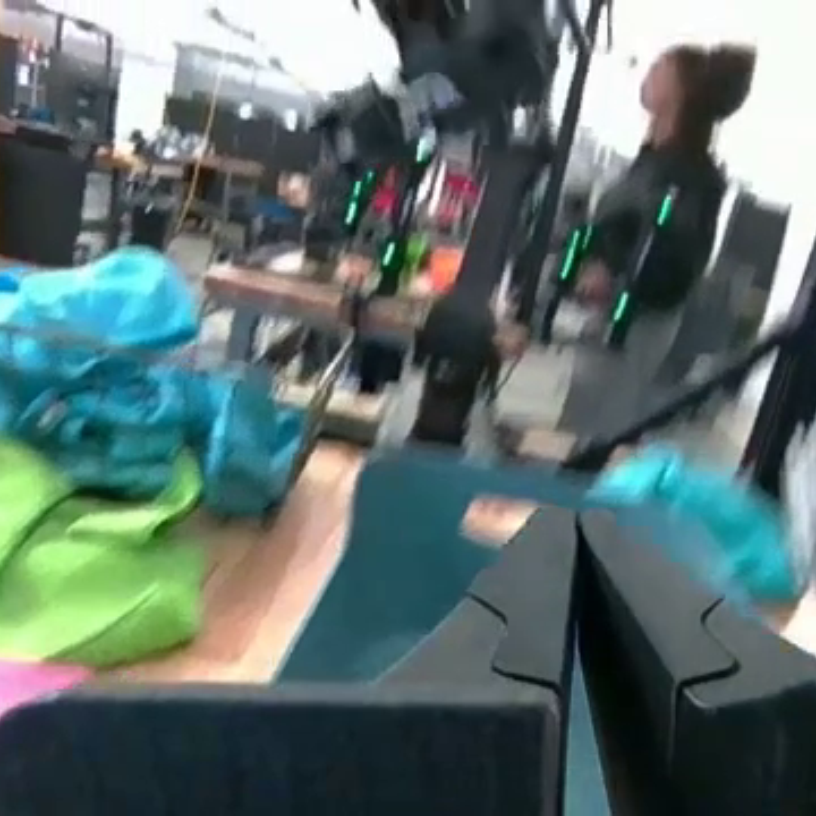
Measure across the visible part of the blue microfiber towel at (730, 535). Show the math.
Real size ≈ 18.6 cm
Opposite edges: (628, 459), (803, 589)
Size in pixels = √((803 - 628)² + (589 - 459)²) = 218 px
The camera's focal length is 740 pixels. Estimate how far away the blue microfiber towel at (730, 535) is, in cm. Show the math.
Depth = focal length · real size / size in pixels = 740 · 18.6 / 218 = 63.1 cm
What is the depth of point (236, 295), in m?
1.745
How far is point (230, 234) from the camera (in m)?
5.435
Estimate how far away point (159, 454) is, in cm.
52.6
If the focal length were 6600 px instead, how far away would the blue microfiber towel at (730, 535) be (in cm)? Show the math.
Depth = focal length · real size / size in pixels = 6600 · 18.6 / 218 = 563.1 cm
